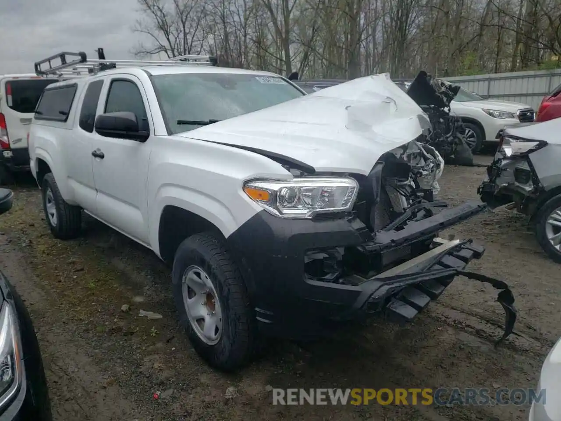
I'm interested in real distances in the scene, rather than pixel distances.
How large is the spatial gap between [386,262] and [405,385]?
79 cm

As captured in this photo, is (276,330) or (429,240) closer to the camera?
(276,330)

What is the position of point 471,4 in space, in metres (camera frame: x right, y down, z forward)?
(9.65, -10.40, 23.56)

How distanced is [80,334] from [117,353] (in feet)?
1.52

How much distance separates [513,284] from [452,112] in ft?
24.9

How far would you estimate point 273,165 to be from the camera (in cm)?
255

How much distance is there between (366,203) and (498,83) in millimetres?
15987

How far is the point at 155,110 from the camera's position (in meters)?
3.51

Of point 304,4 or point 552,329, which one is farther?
point 304,4

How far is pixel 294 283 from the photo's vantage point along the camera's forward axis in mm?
2418

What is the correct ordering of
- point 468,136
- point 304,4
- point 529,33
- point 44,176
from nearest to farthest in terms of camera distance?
point 44,176 < point 468,136 < point 529,33 < point 304,4

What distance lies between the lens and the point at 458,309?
3.82m

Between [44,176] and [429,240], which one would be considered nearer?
[429,240]

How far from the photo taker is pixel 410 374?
3018mm

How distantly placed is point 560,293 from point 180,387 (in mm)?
3262

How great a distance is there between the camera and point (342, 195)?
2527mm

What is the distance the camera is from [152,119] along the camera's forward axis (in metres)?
3.48

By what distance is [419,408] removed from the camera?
2.73 m

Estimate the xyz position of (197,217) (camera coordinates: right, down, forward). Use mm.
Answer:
(-539, 44, 3023)

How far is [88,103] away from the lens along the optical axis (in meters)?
4.73

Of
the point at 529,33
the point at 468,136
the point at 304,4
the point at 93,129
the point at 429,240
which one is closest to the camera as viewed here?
the point at 429,240

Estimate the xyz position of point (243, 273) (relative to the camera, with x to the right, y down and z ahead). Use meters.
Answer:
(-0.21, 0.35, 2.61)

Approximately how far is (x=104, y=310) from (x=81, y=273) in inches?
37.9
